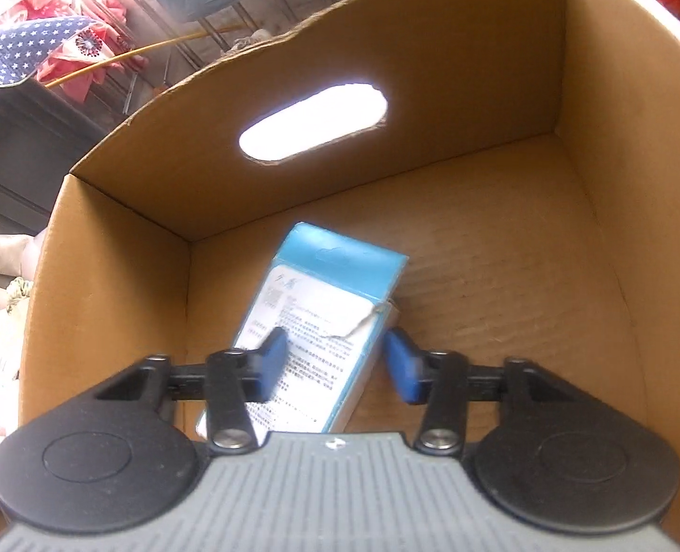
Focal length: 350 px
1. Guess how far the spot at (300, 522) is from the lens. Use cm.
Approx. 4.1 cm.
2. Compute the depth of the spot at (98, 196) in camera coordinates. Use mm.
Approx. 151 mm.
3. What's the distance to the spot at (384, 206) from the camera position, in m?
Approx. 0.183 m.
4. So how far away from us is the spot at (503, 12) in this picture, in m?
Approx. 0.090 m.
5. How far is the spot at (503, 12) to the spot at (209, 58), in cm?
Approx. 137.9 cm.
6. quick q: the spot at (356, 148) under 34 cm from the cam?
Yes.
